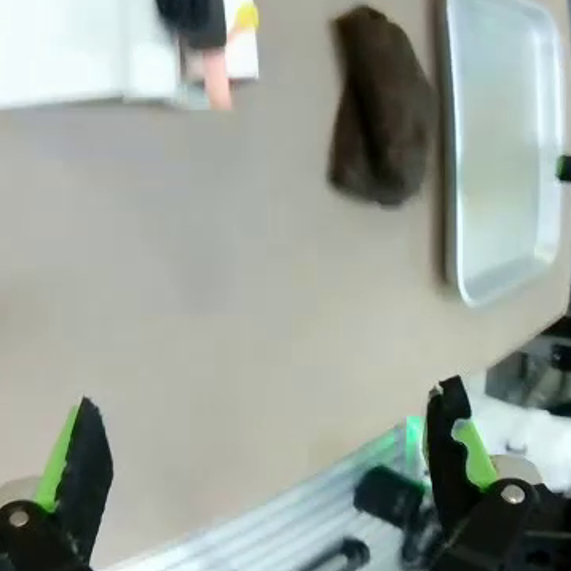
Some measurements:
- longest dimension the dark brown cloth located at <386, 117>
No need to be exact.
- I'd say 16 centimetres.
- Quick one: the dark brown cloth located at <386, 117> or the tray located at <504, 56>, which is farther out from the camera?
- the tray
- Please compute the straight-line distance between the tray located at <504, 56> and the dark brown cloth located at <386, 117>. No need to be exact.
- About 32 centimetres apart.
